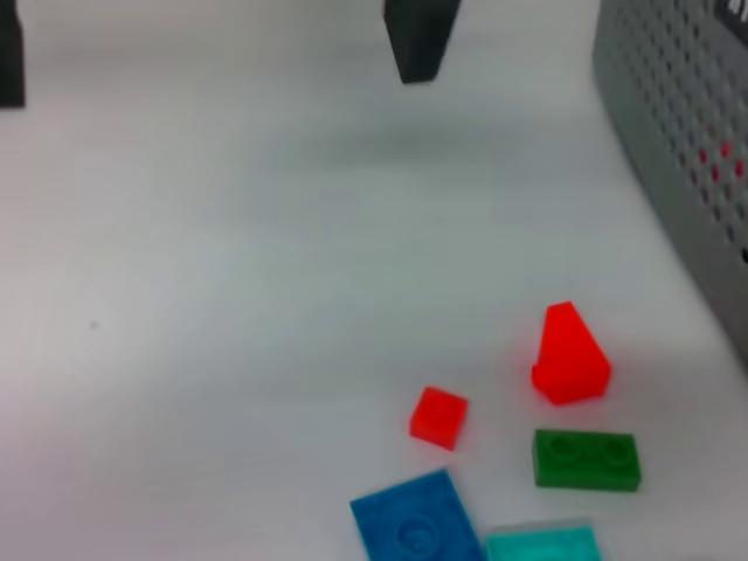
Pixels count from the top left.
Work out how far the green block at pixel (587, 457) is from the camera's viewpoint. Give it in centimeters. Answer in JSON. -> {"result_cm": 22.2}
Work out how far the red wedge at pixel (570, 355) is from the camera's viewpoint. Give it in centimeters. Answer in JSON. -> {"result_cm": 24.0}
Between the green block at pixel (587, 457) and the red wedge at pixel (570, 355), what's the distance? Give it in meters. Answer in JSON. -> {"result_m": 0.035}
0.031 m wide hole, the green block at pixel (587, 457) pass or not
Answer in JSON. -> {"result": true}
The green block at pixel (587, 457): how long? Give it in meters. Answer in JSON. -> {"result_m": 0.032}
